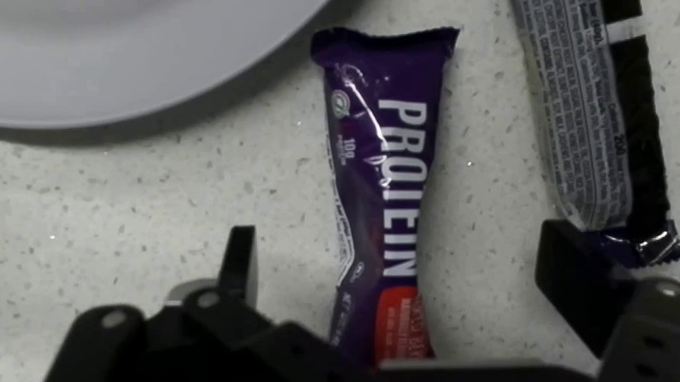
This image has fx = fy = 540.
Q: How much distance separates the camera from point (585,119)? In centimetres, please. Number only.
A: 18.4
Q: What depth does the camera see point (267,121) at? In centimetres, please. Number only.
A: 19.3
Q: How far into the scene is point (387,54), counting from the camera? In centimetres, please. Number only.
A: 17.4
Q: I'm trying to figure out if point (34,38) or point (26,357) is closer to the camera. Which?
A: point (34,38)
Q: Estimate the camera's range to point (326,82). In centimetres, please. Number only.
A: 17.9
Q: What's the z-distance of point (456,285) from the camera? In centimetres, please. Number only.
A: 20.8
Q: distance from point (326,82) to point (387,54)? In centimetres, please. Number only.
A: 2.2
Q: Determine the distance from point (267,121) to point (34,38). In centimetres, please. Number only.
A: 8.3
